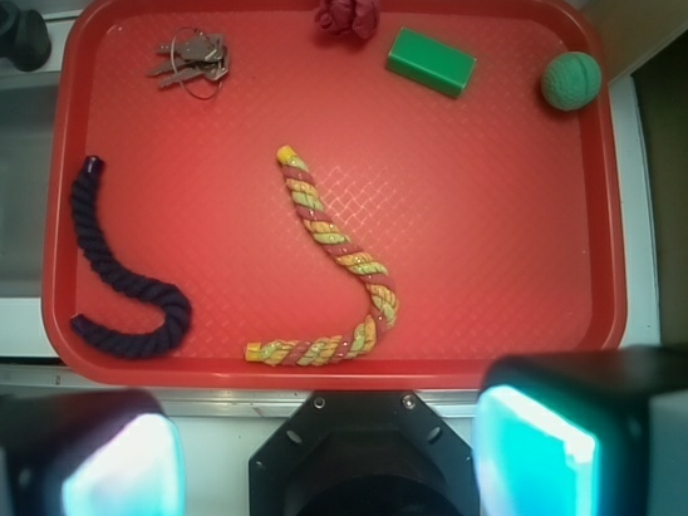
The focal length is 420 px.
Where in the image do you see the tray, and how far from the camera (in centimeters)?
[325, 369], 28.2 centimeters

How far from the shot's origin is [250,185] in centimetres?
30.3

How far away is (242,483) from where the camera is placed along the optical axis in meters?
0.278

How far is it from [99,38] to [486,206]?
1.071 feet

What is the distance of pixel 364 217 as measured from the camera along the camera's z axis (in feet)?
0.997

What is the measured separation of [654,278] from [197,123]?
0.368 metres

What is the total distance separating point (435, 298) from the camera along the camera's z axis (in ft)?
0.983

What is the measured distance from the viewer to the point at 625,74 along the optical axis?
0.301m

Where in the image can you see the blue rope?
(129, 281)

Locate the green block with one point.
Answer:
[432, 60]

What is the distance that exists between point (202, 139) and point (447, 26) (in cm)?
21.0

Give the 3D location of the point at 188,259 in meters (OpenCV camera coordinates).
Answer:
(-0.112, 0.001, 0.294)

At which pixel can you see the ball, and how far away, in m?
(570,79), 0.300 m

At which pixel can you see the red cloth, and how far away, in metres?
(348,4), 0.284 metres

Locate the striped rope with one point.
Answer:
[359,264]

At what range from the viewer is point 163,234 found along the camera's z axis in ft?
0.969

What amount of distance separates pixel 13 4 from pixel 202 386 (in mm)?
314

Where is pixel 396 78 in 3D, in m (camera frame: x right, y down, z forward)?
(0.040, -0.137, 0.318)

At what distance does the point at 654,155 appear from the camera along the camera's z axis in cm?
31.6

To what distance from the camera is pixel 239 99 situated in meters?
0.310
